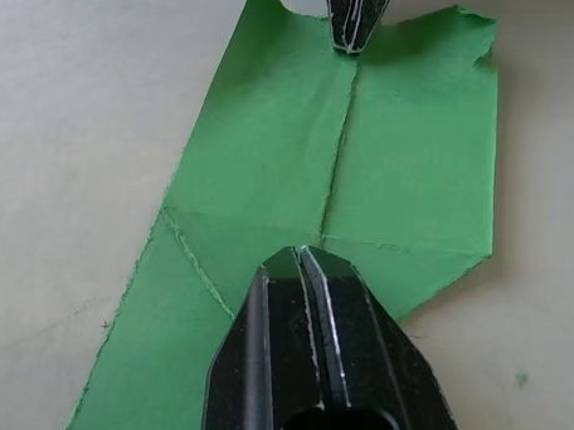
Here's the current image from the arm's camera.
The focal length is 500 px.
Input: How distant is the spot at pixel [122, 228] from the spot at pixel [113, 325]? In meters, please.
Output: About 0.024m.
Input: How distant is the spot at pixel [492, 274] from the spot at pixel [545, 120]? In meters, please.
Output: About 0.048m.
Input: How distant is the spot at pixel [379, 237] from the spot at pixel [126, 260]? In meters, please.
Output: About 0.055m.
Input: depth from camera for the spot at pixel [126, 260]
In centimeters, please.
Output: About 10.7cm from the camera.
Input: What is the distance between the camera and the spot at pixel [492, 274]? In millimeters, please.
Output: It's roughly 106mm from the lens.
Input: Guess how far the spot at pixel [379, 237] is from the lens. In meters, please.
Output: The camera is 0.109m from the spot at pixel [379, 237].
